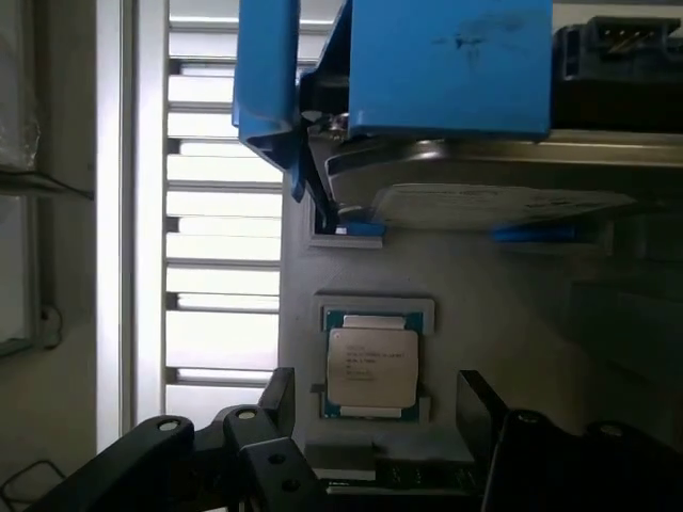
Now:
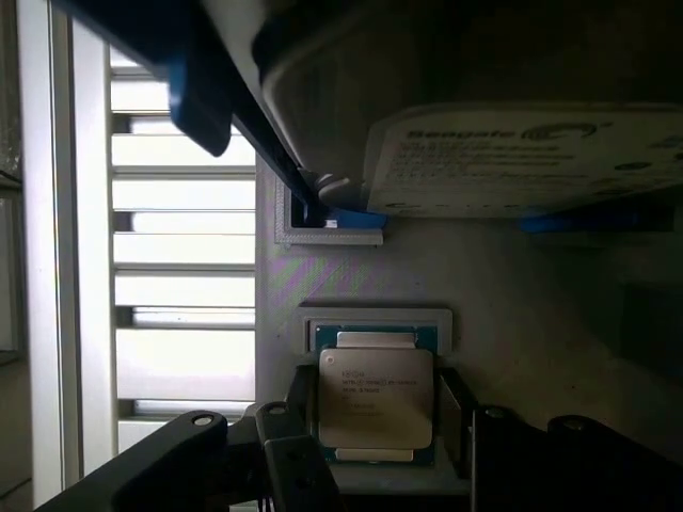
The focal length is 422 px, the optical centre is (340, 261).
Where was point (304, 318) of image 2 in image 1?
[319, 304]
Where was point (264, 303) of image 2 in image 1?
[286, 292]
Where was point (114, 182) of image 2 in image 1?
[168, 193]
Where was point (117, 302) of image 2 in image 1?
[168, 289]
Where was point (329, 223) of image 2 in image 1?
[339, 229]
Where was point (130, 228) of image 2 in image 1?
[179, 230]
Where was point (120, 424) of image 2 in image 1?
[167, 387]
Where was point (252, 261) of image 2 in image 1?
[278, 259]
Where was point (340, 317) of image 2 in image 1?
[347, 303]
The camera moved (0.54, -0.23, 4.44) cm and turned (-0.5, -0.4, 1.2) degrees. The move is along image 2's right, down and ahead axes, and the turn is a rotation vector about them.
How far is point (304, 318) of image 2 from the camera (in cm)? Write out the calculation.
In image 1: (319, 304)
Lens distortion: small
Corrected for the turn = (319, 304) rotated by (0.5, 0.4, -1.2) degrees = (323, 301)
Disparity in x = 323 − 304 = 19 px
Pixels from centre = 323 − 340 = -17 px
Depth = (focal length × move right − pixels from centre × move ahead) / disparity = (422 × 0.54 − (-17) × 4.44) / 19 = (227.88 − (-75.48)) / 19 = 303.36 / 19 = 16.0 cm
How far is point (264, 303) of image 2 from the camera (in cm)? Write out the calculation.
In image 1: (286, 292)
Lens distortion: small
Corrected for the turn = (286, 292) rotated by (0.5, 0.4, -1.2) degrees = (290, 289)
Disparity in x = 290 − 264 = 26 px
Pixels from centre = 290 − 340 = -50 px
Depth = (focal length × move right − pixels from centre × move ahead) / disparity = (422 × 0.54 − (-50) × 4.44) / 26 = (227.88 − (-222)) / 26 = 449.88 / 26 = 17.3 cm
